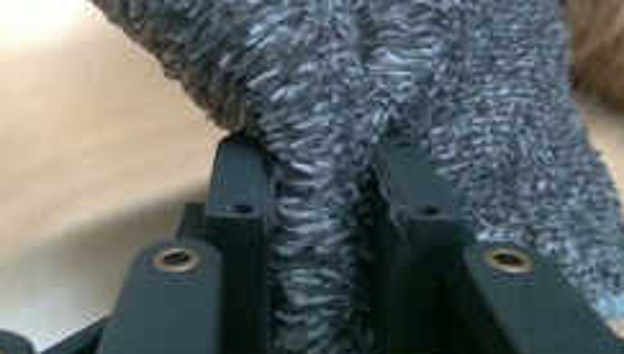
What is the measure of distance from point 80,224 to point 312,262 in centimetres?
9.6

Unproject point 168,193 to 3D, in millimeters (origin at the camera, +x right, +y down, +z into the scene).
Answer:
(-46, 5, 175)

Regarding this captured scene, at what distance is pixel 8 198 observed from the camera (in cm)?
15.7

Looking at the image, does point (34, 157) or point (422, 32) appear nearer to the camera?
point (422, 32)

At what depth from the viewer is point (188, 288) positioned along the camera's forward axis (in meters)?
0.068

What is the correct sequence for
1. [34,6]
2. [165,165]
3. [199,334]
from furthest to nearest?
[34,6] > [165,165] > [199,334]

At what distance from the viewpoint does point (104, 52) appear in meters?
0.202

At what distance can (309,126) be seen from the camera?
0.314 feet

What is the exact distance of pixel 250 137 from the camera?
0.101m

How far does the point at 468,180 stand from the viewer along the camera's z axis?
119 millimetres

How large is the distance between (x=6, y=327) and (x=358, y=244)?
0.098 meters

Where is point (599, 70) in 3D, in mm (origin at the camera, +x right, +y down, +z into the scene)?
(139, -52, 279)

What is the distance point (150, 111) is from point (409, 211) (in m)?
0.133

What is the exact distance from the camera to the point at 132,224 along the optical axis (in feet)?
0.540

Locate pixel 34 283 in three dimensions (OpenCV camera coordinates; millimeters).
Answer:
(-75, 29, 145)

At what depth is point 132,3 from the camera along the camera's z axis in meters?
0.098

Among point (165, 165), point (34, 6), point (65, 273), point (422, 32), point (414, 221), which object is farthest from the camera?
point (34, 6)

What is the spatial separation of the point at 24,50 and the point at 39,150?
0.149ft

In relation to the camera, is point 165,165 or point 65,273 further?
point 165,165

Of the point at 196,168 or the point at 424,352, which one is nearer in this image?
the point at 424,352

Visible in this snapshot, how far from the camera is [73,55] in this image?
197mm

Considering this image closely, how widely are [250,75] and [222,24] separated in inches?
0.39
